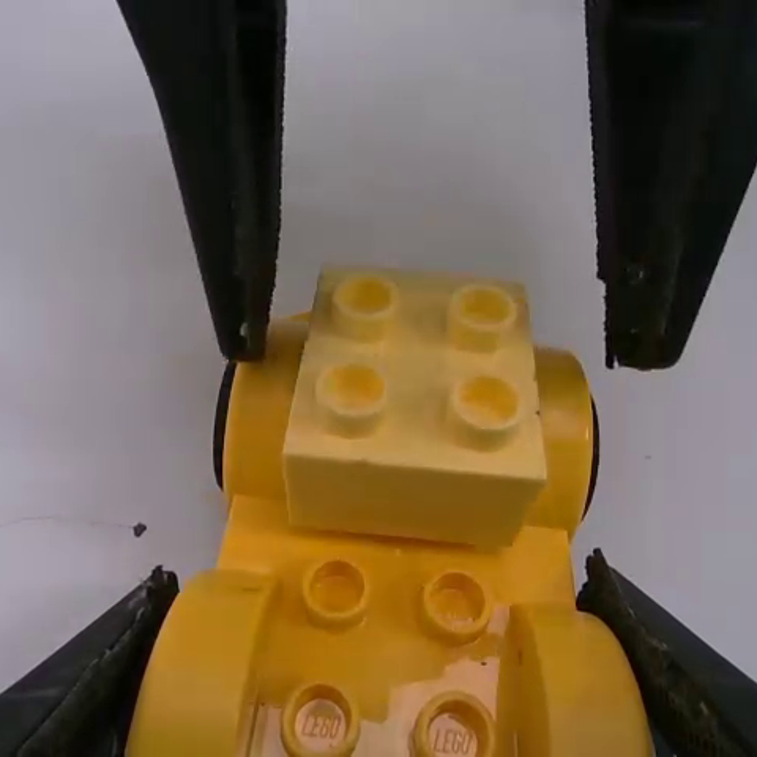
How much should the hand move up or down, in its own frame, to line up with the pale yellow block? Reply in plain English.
It's 3.2 cm up.
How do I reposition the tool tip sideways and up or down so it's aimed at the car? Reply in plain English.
Move 1.0 cm right and 0.7 cm up to align with the car.
